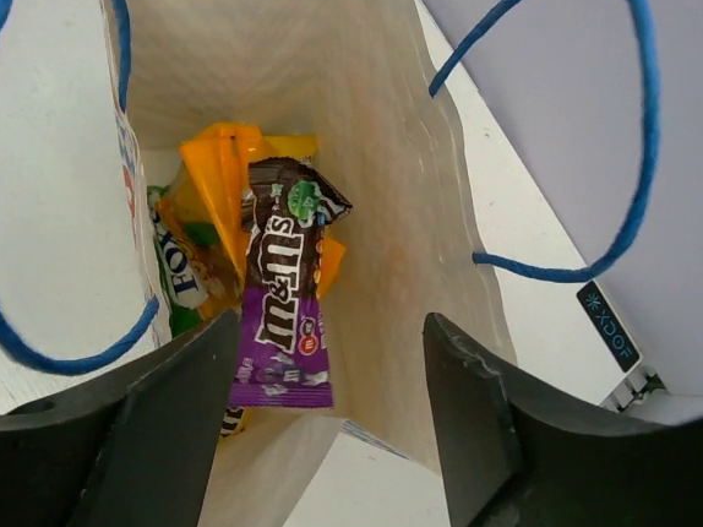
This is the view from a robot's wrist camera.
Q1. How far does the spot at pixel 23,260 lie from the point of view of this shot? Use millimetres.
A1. Approximately 387 millimetres.

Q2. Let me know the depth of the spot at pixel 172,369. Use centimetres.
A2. Its depth is about 9.5 centimetres.

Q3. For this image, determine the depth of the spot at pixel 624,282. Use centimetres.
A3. I'd say 54.3 centimetres.

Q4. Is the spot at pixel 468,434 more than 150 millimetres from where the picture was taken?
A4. Nope.

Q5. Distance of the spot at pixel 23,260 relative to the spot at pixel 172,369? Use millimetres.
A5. I get 373 millimetres.

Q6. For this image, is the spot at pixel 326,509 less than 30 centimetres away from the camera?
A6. Nope.

